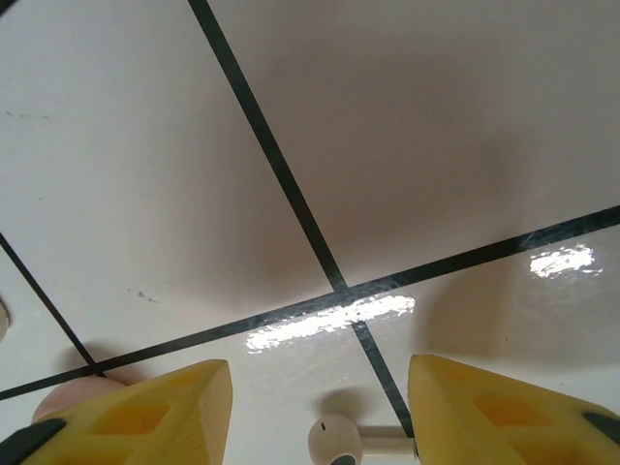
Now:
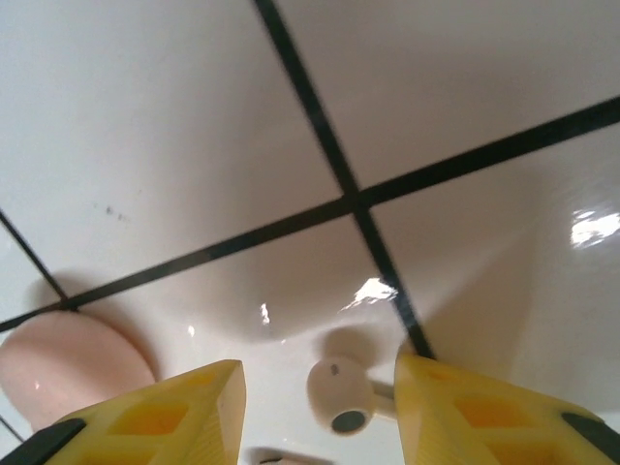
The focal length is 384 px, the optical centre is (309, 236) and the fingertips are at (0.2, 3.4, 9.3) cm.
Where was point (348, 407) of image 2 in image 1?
[340, 453]
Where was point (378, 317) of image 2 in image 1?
[363, 381]
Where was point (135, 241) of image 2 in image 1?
[161, 319]
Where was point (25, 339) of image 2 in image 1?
[60, 403]
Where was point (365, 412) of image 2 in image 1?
[354, 456]
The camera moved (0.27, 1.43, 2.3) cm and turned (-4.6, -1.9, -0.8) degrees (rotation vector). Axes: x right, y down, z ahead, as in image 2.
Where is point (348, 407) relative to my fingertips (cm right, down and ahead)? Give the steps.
In image 1: (340, 453)
Lens distortion: small, but the shift is too small to rely on once the turn is undone
Depth by eye ≈ 8.8 cm
Right of the camera = (x - centre x) × depth / focal length = (348 - 309) × 8.8 / 384 = 0.9 cm
Down from the camera = (y - centre y) × depth / focal length = (407 - 236) × 8.8 / 384 = 3.9 cm
Offset = (right, down, depth) - fingertips = (0.9, 3.9, 8.8) - (0.2, 3.4, 9.3) = (0.7, 0.5, -0.5) cm
Between the fingers? yes
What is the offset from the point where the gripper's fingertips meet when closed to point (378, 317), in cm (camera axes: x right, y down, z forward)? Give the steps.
In image 1: (363, 381)
Lens distortion: small
Without the rotation = (363, 381) rotated by (4.6, 1.9, 0.8) degrees = (373, 348)
Disparity in y = 348 - 317 = 31 px
Pixels from centre = 348 - 236 = 112 px
Depth = (focal length × move down - pixels from centre × move ahead) / disparity = (384 × 1.43 - 112 × 2.3) / 31 = (549.12 - 257.6) / 31 = 291.52 / 31 = 9.4 cm
Right of the camera = (x - centre x) × depth / focal length = (378 - 309) × 9.4 / 384 = 1.7 cm
Down from the camera = (y - centre y) × depth / focal length = (317 - 236) × 9.4 / 384 = 2.0 cm
Offset = (right, down, depth) - fingertips = (1.7, 2.0, 9.4) - (0.2, 3.4, 9.3) = (1.5, -1.4, 0.1) cm
Between the fingers? maybe
